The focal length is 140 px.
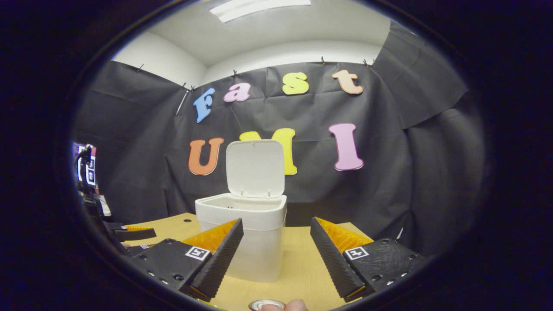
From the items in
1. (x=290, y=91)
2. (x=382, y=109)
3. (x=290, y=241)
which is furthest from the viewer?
(x=290, y=91)

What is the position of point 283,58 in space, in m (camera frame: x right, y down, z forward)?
(0.051, -1.315, 1.141)

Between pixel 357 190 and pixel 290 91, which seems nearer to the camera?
pixel 357 190

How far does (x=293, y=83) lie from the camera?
0.869 m

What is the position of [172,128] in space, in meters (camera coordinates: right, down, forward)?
(-1.036, -0.357, 1.014)

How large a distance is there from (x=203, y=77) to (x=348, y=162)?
233.9cm

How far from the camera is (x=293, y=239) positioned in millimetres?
574

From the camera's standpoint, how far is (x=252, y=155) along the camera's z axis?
17.16 inches

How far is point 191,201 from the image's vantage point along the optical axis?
867 millimetres

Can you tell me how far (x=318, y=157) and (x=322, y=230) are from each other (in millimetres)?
662

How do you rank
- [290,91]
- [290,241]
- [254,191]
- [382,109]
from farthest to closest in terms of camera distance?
[290,91], [382,109], [290,241], [254,191]

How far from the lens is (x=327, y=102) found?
778mm

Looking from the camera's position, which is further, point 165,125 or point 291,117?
point 165,125

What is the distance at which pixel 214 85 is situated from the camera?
3.498ft

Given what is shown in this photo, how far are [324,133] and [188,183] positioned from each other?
41.46 inches

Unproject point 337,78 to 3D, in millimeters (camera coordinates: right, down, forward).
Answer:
(426, -676, 768)

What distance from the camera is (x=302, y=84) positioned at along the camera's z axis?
0.850 metres

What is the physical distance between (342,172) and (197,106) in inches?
53.21

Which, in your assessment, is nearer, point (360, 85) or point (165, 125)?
point (360, 85)

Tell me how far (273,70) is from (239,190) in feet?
3.672

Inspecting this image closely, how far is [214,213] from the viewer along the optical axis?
24.7 cm

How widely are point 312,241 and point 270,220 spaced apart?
1.494 ft

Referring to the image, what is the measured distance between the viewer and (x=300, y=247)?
1.601 feet
